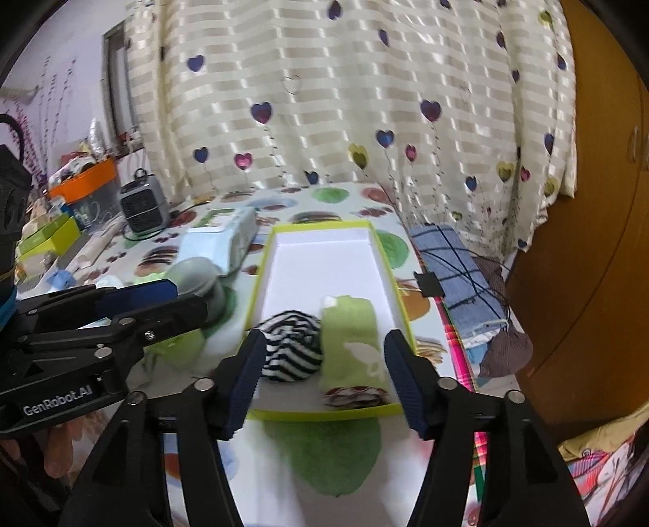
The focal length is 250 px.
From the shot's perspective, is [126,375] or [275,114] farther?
[275,114]

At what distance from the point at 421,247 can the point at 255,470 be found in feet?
2.076

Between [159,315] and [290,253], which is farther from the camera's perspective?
[290,253]

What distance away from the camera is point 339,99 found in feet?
1.688

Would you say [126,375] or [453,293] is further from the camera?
[453,293]

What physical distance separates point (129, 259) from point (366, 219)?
19.26 inches

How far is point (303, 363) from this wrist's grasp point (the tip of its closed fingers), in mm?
90

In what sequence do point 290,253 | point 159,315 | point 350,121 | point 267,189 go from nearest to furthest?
point 159,315, point 290,253, point 350,121, point 267,189

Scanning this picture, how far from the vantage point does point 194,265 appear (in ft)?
0.873

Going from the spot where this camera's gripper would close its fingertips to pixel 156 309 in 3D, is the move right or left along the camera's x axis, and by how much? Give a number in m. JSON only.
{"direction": "left", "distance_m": 0.081}

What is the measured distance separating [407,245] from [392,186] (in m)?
0.298

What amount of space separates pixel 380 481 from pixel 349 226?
337 mm

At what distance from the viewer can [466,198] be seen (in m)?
0.644

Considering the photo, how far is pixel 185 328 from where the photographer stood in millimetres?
114

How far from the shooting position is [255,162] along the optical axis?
61.7 centimetres

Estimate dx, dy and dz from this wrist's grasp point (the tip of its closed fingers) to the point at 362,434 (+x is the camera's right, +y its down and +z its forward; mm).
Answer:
(31, 95, 40)

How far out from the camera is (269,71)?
1.494ft

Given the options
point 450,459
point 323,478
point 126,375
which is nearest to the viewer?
point 450,459

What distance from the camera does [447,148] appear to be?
574mm

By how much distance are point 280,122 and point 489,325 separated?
28.13 inches

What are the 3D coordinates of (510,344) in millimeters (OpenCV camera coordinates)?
(485, 187, 494)

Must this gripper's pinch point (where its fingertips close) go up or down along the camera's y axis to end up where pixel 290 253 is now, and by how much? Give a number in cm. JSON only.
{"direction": "up", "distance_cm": 6.4}

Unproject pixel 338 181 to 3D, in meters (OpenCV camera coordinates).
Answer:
(0.042, -0.250, 0.657)

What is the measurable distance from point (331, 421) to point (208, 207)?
56.5cm

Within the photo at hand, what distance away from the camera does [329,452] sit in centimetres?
15.9

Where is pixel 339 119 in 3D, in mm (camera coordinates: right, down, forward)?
(42, -390, 554)

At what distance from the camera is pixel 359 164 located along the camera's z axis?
0.638 meters
